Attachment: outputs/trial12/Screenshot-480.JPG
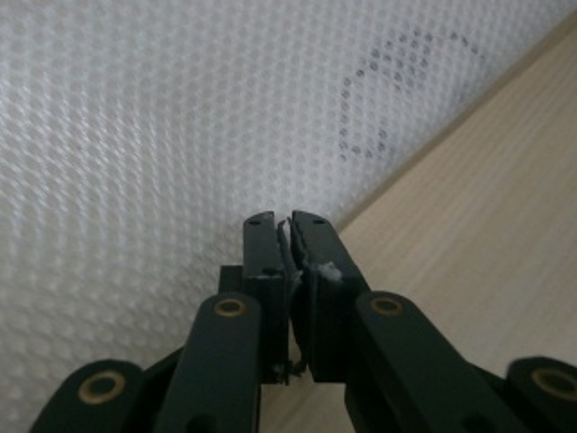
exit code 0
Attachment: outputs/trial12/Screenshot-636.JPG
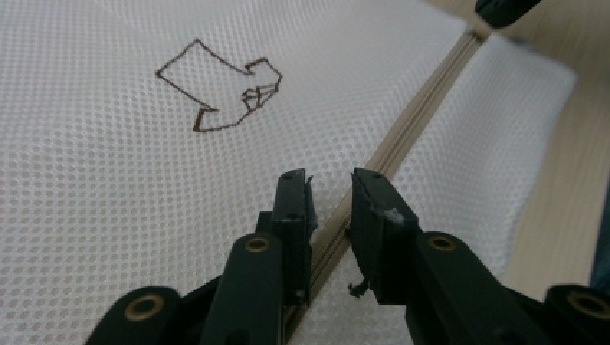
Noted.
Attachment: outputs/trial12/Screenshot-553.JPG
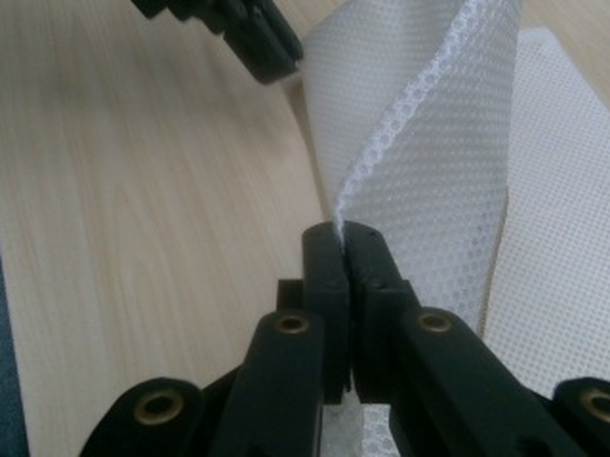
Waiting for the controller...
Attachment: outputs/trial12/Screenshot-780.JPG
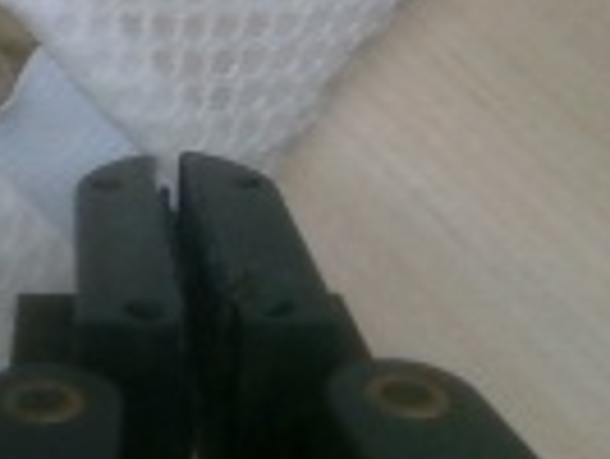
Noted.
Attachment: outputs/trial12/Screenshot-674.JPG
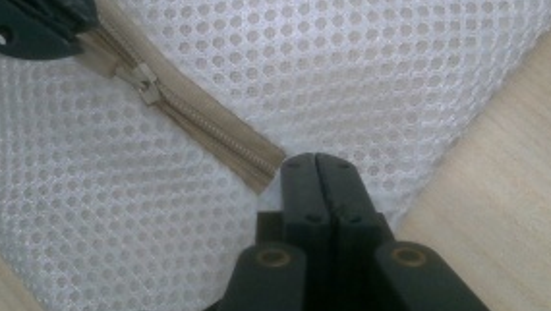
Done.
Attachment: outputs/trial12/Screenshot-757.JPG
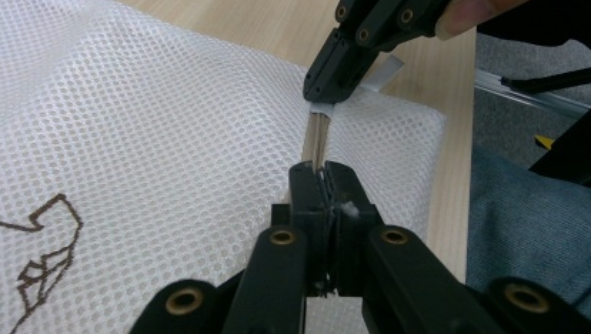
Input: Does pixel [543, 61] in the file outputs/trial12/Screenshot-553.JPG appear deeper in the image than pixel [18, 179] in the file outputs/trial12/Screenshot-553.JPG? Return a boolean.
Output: true
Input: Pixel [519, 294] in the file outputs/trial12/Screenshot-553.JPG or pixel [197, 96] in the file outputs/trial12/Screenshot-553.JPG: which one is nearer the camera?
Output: pixel [519, 294] in the file outputs/trial12/Screenshot-553.JPG
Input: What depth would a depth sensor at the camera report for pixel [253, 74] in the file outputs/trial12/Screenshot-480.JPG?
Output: 11.4 centimeters
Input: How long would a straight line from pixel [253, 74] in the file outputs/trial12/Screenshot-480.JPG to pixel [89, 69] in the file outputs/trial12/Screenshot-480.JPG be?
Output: 4.5 centimeters
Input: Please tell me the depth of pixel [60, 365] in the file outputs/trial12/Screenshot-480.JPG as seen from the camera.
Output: 8.2 centimeters
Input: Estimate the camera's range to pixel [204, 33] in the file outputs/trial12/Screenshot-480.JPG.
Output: 10.8 centimeters
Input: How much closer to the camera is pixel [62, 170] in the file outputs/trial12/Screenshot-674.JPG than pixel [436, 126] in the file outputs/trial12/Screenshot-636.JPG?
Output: 4.4 centimeters
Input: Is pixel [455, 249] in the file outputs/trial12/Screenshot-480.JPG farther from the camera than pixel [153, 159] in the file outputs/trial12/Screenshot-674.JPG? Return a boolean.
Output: true
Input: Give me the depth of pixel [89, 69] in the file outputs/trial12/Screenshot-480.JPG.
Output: 9.8 centimeters
